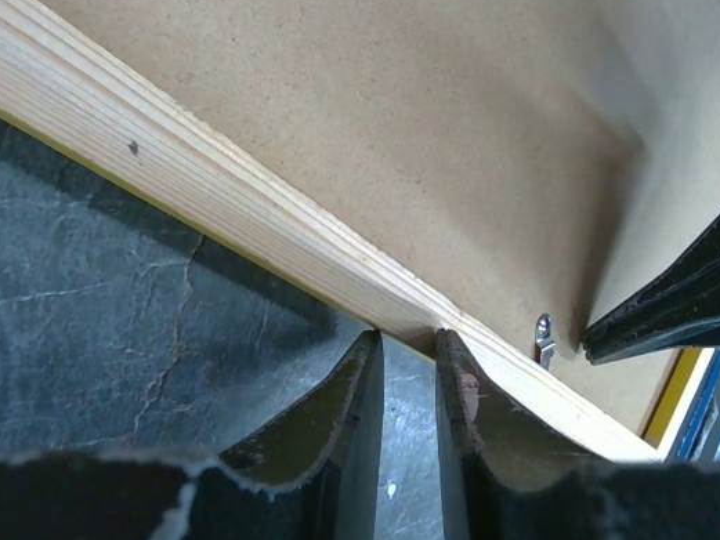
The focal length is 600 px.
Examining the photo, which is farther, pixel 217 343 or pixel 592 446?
pixel 592 446

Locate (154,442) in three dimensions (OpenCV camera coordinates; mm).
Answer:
(-44, 37, 132)

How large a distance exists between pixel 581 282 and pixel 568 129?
0.178 feet

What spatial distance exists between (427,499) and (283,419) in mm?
121

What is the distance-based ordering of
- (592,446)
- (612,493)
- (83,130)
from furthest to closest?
1. (592,446)
2. (83,130)
3. (612,493)

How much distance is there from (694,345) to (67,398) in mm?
186

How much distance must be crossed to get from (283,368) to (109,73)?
7.8 centimetres

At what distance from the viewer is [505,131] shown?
160mm

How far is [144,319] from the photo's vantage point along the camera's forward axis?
0.123 metres

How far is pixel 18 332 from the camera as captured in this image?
110 millimetres

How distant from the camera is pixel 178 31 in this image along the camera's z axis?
0.341 feet

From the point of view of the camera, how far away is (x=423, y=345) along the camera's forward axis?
0.150 meters

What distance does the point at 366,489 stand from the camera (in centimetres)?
9.9

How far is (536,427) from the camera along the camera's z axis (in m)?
0.085

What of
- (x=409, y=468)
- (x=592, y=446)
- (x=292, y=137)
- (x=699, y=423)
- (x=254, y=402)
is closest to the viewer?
(x=292, y=137)

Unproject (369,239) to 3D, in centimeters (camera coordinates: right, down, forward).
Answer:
(0.3, -0.7, 14.1)

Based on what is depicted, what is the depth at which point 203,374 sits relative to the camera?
0.441 ft

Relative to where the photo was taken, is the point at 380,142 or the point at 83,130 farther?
the point at 380,142

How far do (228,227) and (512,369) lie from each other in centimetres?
9.9

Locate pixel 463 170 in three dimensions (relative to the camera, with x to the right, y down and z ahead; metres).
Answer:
(0.027, -0.026, 0.154)

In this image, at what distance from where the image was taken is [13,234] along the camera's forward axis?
0.106 m

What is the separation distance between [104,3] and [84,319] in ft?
0.184

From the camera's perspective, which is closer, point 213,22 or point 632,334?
point 213,22
